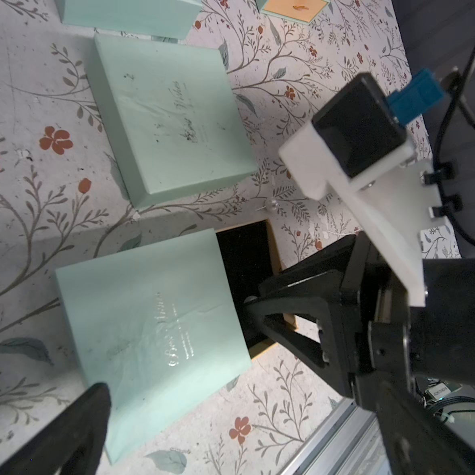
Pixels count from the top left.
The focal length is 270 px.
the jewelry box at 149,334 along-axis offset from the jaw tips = 43 mm
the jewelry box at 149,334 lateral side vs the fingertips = left
